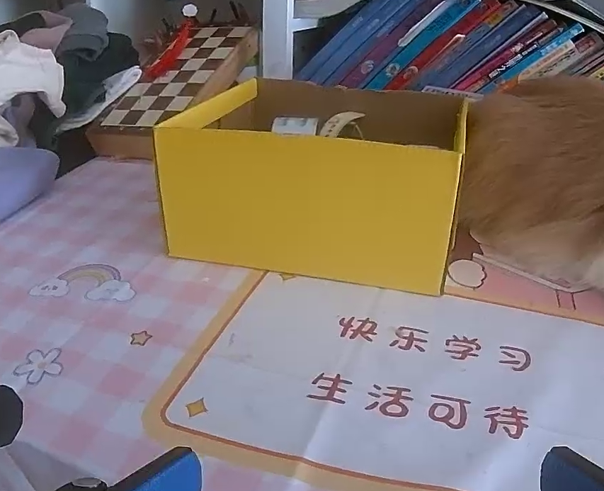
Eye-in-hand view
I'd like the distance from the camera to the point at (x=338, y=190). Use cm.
38.3 centimetres.

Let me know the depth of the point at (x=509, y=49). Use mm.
688 millimetres.

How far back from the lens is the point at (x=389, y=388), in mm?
315 millimetres.

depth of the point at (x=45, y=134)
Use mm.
655 millimetres.

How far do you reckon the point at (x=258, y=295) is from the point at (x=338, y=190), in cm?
10.0 centimetres.

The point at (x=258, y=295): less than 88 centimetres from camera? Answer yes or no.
Yes.

